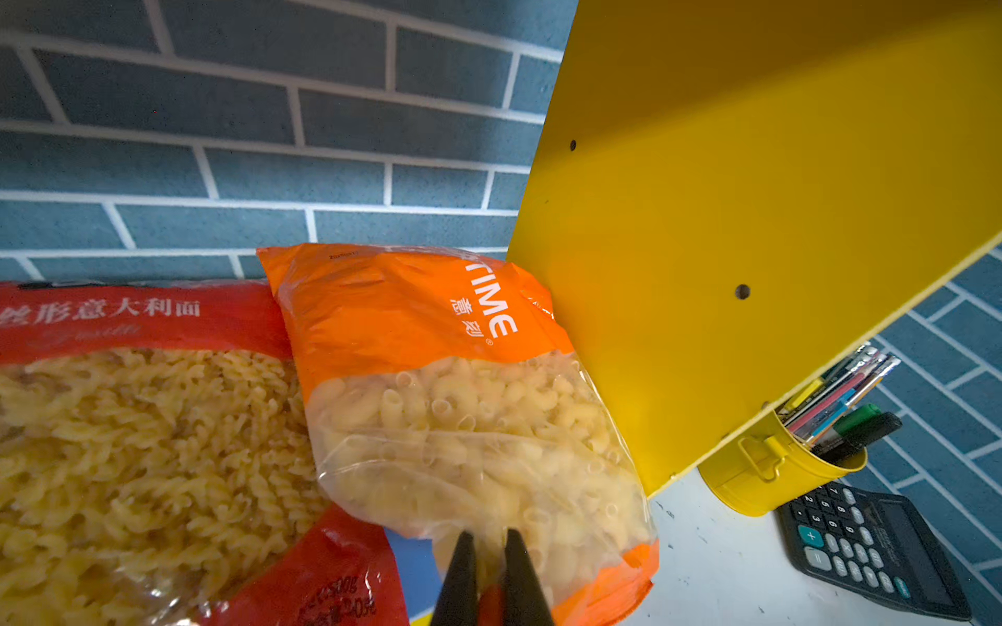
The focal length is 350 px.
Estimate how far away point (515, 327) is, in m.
0.192
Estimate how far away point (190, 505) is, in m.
0.128
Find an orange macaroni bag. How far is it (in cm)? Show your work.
Position in the image: (423, 320)
Endpoints: (317, 468), (596, 393)
Apparent size = sqrt((596 - 317)**2 + (468 - 393)**2) = 289 px
Physical size ~ 13.5 cm
Depth = focal length * physical size / apparent size = 350 * 13.5 / 289 = 16.3 cm
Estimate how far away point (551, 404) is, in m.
0.171
